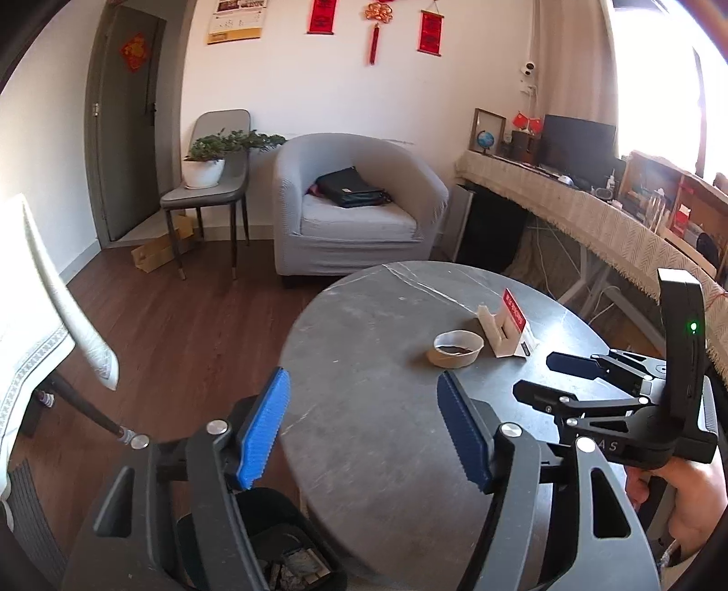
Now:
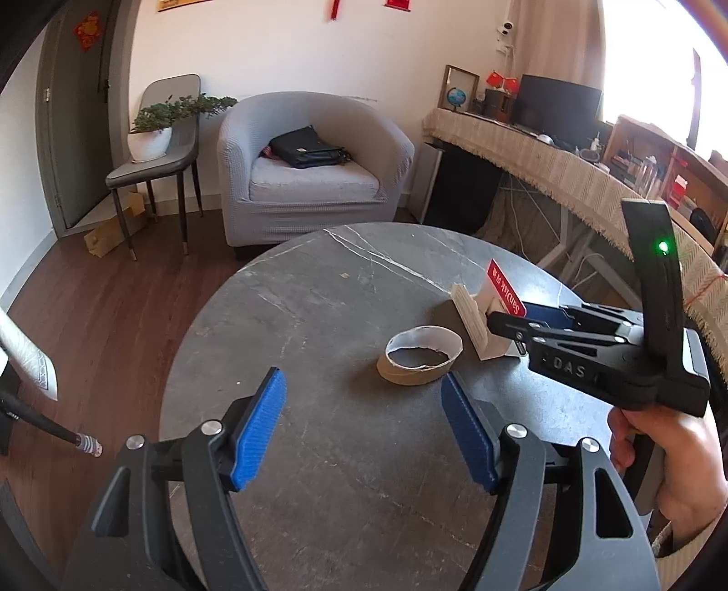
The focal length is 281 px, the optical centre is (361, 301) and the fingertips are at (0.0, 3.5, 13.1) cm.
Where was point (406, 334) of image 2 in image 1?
[446, 334]
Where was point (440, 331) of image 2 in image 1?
[468, 334]
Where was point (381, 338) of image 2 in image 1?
[429, 338]
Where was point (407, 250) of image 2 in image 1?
[446, 283]
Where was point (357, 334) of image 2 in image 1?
[410, 337]
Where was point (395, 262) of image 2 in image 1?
[436, 290]
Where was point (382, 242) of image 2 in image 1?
[426, 276]
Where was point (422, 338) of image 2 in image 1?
[456, 338]
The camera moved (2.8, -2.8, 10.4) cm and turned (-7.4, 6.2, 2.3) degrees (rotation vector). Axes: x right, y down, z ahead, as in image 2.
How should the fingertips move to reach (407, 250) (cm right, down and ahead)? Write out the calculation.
In image 1: (446, 283)
Lens distortion: small
Without the rotation = (446, 283) rotated by (7.4, -6.2, -2.3) degrees = (413, 244)
Parallax in x = 413 - 407 = 6 px, too small to triangulate
Depth ≈ 31.6 cm
Right of the camera = (x - centre x) * depth / focal length = (407 - 361) * 31.6 / 281 = 5.2 cm
Down from the camera = (y - centre y) * depth / focal length = (250 - 301) * 31.6 / 281 = -5.7 cm
From the fingertips = (right, down, depth) - fingertips = (5.2, -5.7, 31.6) - (0.0, 3.5, 13.1) = (5.2, -9.2, 18.5) cm
Between the fingers? no
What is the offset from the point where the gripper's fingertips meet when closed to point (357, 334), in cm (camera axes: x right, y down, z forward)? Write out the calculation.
In image 1: (410, 337)
Lens distortion: small
Without the rotation = (410, 337) rotated by (7.4, -6.2, -2.3) degrees = (379, 299)
Parallax in y = 299 - 334 = -35 px
Pixels from centre = 299 - 301 = -2 px
Depth = (focal length * move down - pixels from centre * move ahead) / parallax = (281 * (-2.8) - (-2) * 10.4) / (-35) = (-786.8 - (-20.8)) / (-35) = -766 / (-35) = 21.9 cm
Right of the camera = (x - centre x) * depth / focal length = (357 - 361) * 21.9 / 281 = -0.3 cm
Down from the camera = (y - centre y) * depth / focal length = (334 - 301) * 21.9 / 281 = 2.6 cm
From the fingertips = (right, down, depth) - fingertips = (-0.3, 2.6, 21.9) - (0.0, 3.5, 13.1) = (-0.3, -0.9, 8.8) cm
Between the fingers? no
